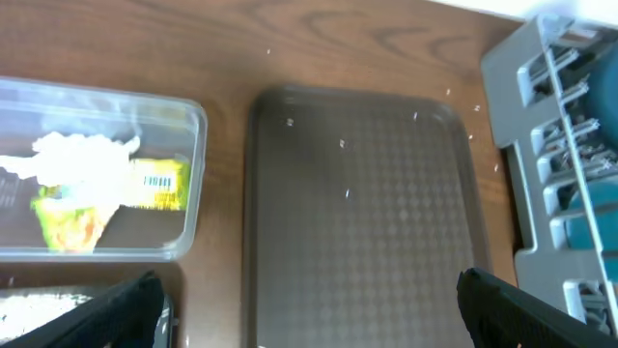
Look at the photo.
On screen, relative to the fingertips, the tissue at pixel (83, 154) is higher.
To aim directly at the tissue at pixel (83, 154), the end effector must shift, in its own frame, down.
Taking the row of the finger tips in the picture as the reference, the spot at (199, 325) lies below it.
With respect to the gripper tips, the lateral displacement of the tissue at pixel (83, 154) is 0.231 meters to the left.
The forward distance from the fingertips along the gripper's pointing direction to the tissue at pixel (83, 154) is 0.220 meters.
